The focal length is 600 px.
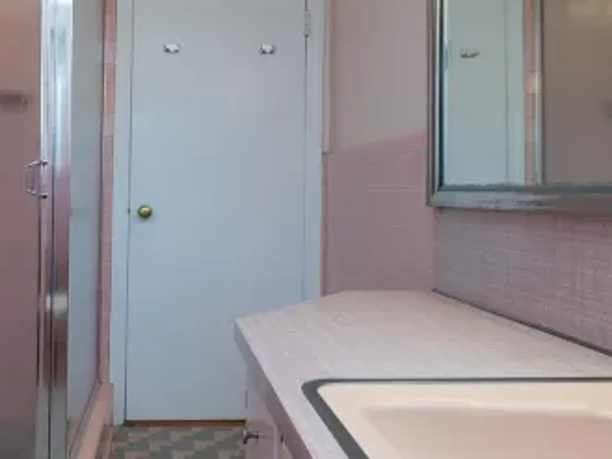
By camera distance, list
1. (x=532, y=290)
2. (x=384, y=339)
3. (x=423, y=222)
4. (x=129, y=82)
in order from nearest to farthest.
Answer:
(x=384, y=339) < (x=532, y=290) < (x=423, y=222) < (x=129, y=82)

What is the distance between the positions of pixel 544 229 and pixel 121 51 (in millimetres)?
1808

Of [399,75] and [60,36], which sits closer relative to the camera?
[60,36]

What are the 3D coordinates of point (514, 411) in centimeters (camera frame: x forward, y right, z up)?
(77, 23, -20)

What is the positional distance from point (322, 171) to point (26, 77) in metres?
1.39

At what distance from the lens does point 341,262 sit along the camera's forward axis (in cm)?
247

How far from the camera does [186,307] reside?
2523mm

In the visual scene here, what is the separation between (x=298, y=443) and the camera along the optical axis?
66 centimetres

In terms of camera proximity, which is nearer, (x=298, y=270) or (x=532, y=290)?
(x=532, y=290)

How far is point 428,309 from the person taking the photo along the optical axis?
139 centimetres

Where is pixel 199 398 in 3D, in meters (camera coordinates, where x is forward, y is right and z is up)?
(2.56, -0.46, -0.71)

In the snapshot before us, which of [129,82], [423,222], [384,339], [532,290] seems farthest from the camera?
[129,82]

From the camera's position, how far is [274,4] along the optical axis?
99.9 inches

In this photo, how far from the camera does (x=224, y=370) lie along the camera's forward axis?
257cm

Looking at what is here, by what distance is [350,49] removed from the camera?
2.37 metres

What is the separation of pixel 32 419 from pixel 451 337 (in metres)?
1.11

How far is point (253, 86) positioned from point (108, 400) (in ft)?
4.74

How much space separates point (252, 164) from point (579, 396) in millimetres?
1869

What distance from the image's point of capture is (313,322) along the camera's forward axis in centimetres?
118

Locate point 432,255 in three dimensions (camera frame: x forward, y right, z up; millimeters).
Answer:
(1681, 307, -62)

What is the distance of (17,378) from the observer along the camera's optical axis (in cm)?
155

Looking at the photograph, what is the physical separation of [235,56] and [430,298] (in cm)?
143

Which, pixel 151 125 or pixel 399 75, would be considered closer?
pixel 399 75
